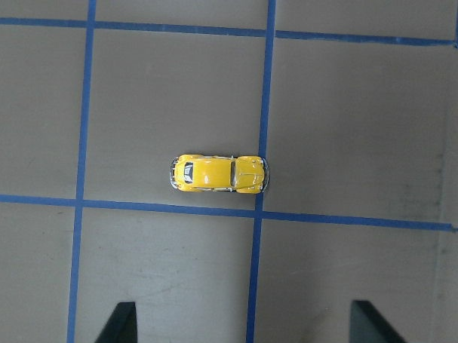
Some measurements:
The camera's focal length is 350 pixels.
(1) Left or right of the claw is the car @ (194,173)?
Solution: I'd say left.
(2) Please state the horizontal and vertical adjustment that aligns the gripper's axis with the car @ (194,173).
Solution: You'd move 4.2 cm to the left and 4.0 cm up.
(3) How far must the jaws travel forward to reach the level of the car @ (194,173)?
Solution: Roughly 27.4 cm.
